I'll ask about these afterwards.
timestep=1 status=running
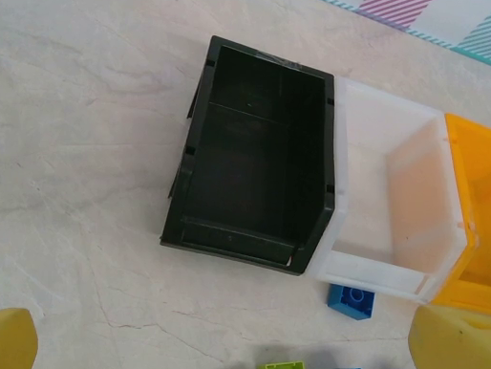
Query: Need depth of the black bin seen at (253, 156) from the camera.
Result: It's 381 millimetres away.
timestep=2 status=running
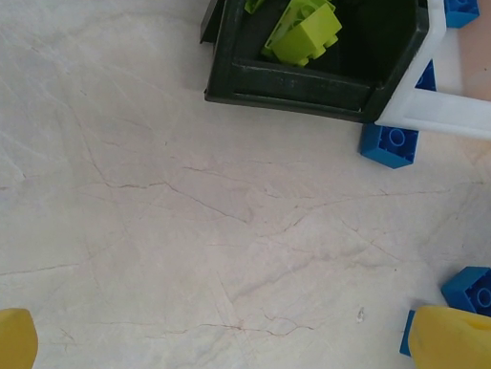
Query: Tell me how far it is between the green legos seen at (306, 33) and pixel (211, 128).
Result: Looks like 84 millimetres.
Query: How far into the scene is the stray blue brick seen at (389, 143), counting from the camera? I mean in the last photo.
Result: The camera is 273 millimetres from the stray blue brick seen at (389, 143).
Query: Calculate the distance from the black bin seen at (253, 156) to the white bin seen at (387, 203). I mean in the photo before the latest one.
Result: I get 156 millimetres.
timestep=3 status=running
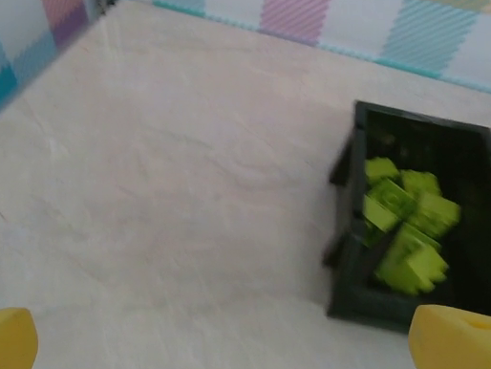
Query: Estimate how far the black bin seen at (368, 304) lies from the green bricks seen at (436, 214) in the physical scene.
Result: They're about 118 millimetres apart.
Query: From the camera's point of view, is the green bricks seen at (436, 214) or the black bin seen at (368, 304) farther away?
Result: the green bricks
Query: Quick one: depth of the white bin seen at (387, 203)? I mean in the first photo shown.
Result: I'd estimate 413 millimetres.
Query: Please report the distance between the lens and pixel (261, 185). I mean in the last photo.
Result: 368 millimetres or so.
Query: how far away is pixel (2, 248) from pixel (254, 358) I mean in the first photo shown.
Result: About 214 millimetres.
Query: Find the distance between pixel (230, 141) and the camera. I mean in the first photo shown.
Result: Looks like 378 millimetres.
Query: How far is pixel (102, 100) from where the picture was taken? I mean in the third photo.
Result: I'd estimate 413 millimetres.
